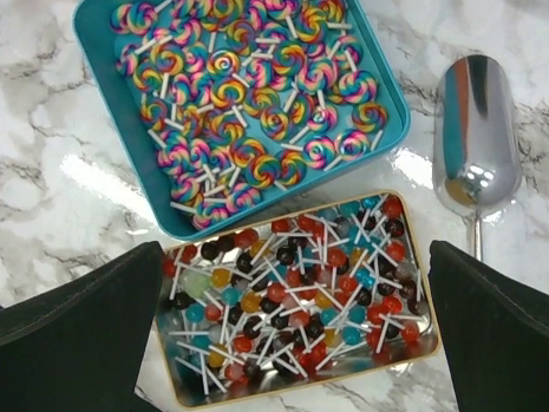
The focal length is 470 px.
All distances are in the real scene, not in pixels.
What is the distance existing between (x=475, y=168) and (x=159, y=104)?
236mm

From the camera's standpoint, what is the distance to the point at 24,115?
399 millimetres

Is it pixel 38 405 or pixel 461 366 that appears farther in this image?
pixel 461 366

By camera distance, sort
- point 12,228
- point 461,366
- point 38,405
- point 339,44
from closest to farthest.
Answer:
1. point 38,405
2. point 461,366
3. point 339,44
4. point 12,228

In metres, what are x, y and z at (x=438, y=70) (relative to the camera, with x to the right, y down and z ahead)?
(0.123, -0.102, 0.336)

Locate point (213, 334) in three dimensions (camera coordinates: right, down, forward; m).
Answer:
(-0.046, 0.098, 0.363)

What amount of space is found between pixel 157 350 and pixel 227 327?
0.232 ft

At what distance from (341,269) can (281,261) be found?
4.5cm

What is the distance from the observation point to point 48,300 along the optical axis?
0.102 metres

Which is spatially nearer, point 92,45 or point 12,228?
point 92,45

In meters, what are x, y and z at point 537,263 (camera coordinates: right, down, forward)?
(0.196, 0.043, 0.330)

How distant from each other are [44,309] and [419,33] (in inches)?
12.72

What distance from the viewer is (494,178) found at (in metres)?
0.302

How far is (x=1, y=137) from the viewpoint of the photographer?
404 millimetres

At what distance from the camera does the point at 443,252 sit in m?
0.129

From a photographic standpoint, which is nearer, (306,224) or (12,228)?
(306,224)

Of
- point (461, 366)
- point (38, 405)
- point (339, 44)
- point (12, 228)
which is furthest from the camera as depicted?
point (12, 228)

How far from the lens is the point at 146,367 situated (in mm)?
392

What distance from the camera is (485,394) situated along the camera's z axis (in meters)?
0.098

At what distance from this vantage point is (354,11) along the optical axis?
0.316 metres

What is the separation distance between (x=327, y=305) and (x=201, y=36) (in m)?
0.228

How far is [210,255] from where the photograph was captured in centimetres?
36.0

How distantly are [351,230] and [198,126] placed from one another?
5.45 inches
